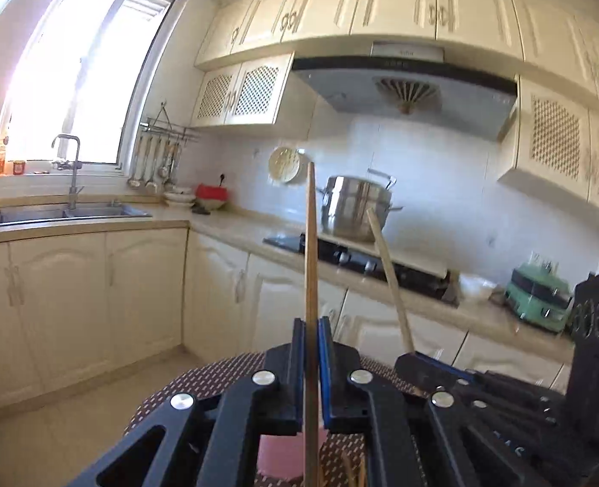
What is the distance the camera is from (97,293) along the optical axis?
2.684ft

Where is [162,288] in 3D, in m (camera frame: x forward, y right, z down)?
(1.130, -0.661, 0.206)

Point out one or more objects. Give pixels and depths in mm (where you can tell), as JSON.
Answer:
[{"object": "wall rail", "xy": [166, 132], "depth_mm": 1440}, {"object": "wooden chopstick", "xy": [311, 248], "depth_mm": 159}, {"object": "pink holder", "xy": [283, 457], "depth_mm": 205}, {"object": "green appliance", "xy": [539, 295]}]

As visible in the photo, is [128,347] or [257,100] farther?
[257,100]

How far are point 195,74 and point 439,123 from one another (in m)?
1.57

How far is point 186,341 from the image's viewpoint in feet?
4.28

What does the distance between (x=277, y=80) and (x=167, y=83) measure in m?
0.76

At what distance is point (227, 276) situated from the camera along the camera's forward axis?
1.08 meters

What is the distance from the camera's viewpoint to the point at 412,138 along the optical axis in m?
1.20

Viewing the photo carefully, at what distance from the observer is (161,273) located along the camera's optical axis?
1.11 meters

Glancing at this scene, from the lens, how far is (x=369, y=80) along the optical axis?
2.974ft

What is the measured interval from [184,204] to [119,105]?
0.82m

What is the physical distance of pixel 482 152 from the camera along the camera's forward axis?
1015mm

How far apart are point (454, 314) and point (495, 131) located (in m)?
0.87

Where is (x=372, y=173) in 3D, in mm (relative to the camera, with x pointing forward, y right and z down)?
(1122, 325, -317)

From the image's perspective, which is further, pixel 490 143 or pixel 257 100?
pixel 257 100

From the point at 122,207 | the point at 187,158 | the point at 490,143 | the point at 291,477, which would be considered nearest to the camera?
the point at 291,477

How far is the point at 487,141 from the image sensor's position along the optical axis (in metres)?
0.99
